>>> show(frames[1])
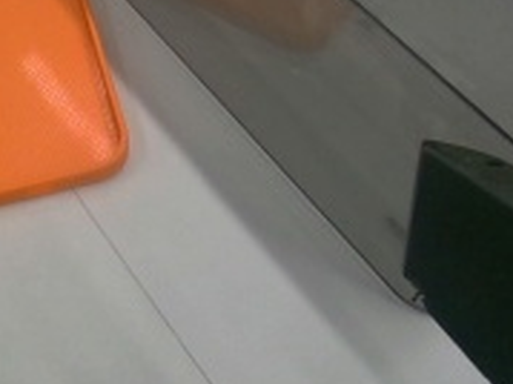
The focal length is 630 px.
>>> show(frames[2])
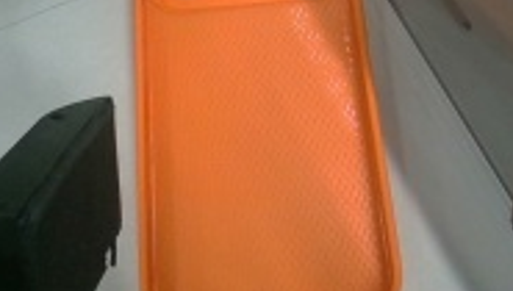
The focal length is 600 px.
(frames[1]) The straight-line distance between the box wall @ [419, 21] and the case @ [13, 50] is 18.3 cm.
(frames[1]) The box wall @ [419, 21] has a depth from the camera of 29.6 cm.
